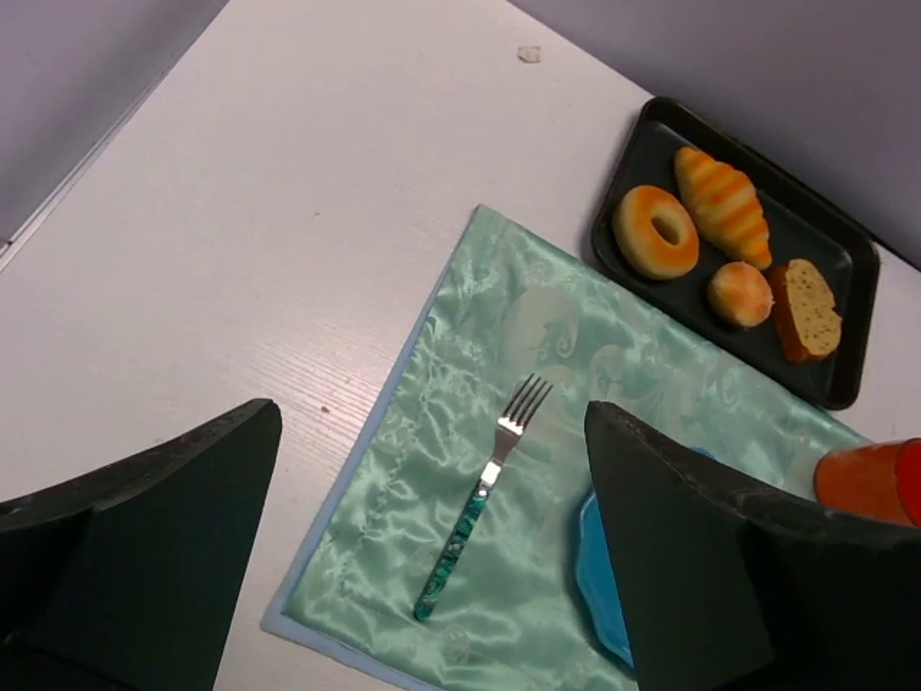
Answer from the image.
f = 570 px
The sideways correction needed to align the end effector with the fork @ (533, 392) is 8 centimeters right.
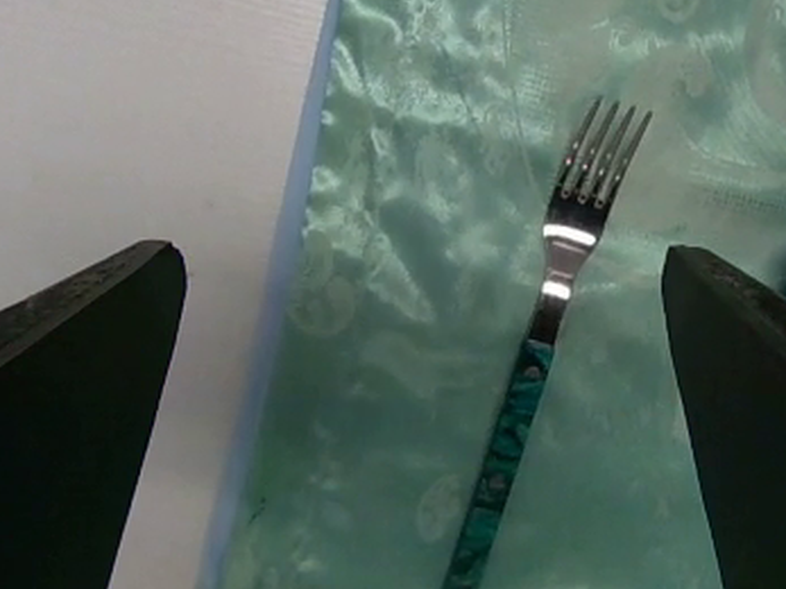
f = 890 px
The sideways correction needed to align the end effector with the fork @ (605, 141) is 7 centimeters right.
